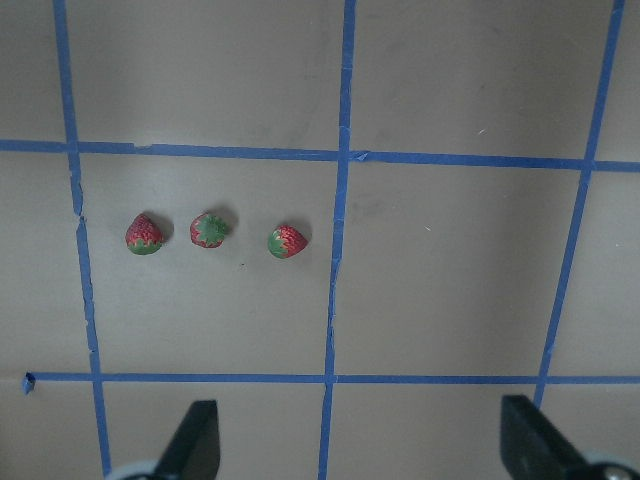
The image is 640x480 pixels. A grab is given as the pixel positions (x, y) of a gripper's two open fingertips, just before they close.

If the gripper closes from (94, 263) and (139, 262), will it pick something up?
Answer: No

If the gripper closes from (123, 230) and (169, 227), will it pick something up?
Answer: Yes

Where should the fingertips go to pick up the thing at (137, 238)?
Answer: [[121, 236], [172, 228]]

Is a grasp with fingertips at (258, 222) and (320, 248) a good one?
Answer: Yes

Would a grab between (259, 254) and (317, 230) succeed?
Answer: Yes

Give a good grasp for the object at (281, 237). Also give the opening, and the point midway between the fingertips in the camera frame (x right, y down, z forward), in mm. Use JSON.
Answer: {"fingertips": [[256, 237], [318, 241]], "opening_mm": 58, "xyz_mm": [-32, -2, 438]}

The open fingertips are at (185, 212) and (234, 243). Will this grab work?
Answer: Yes

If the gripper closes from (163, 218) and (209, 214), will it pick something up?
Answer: No

